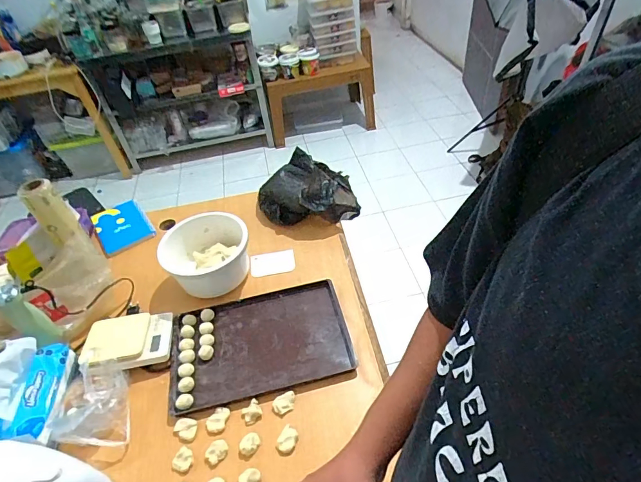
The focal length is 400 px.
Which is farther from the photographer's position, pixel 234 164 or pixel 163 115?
pixel 234 164

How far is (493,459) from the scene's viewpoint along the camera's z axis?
24.6cm

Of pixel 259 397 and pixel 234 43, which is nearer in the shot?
pixel 259 397

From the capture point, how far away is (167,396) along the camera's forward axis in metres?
0.791

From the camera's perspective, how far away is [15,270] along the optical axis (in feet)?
3.072

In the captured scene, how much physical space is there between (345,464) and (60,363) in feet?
2.223

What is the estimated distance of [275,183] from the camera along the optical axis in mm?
1146

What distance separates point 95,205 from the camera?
1947 mm

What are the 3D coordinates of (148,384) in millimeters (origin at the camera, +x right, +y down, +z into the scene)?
(-353, 293, 815)

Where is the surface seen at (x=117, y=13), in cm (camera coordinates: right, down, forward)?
(-120.9, -135.4, 237.0)

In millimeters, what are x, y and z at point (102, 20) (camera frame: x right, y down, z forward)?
(-1286, -1297, 2342)

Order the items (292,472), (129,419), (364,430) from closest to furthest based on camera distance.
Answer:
(364,430)
(292,472)
(129,419)

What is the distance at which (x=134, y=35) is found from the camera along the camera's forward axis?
2.410m

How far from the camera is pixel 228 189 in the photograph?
2.816m

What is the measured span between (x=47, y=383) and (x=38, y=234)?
0.347 metres

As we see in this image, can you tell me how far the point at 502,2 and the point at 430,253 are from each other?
254.3 cm

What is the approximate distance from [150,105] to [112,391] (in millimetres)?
2258

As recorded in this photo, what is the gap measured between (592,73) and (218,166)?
9.191ft

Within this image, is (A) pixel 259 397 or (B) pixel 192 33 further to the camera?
(B) pixel 192 33

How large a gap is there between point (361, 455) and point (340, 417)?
1.014 ft

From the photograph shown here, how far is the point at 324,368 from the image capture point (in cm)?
80.8

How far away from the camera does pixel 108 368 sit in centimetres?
81.3

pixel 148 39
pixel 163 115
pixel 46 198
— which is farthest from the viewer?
pixel 163 115
